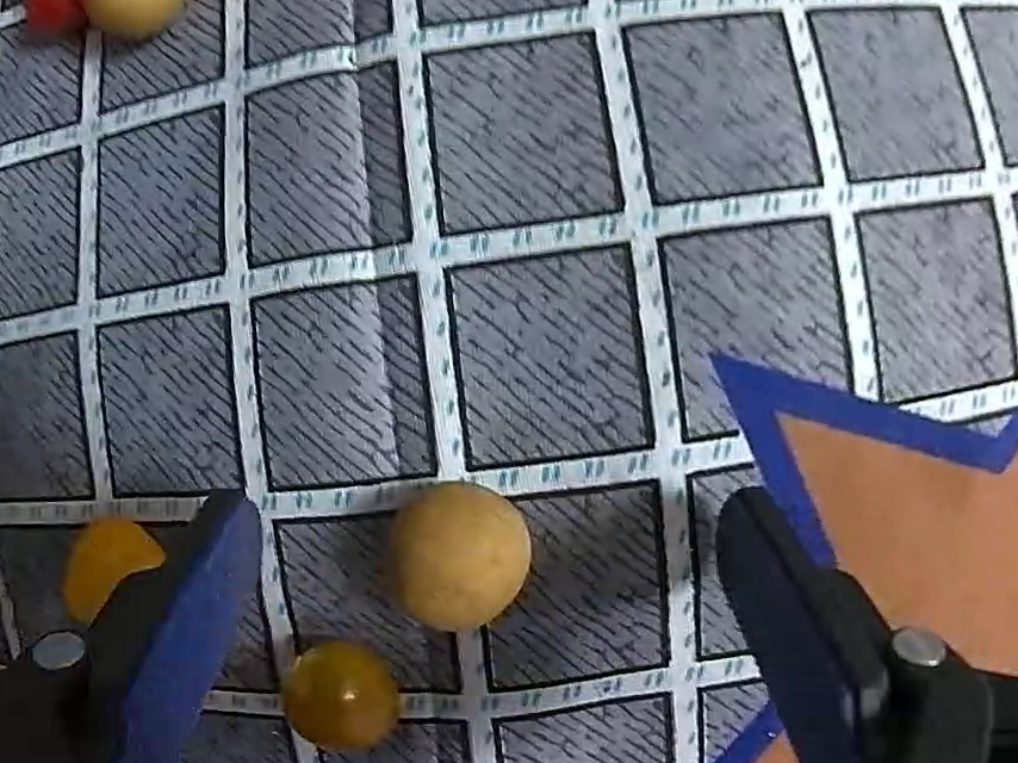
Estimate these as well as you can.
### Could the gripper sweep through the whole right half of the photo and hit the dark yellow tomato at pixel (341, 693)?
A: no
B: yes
A

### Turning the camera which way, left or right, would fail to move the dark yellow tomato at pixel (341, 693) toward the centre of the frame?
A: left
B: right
B

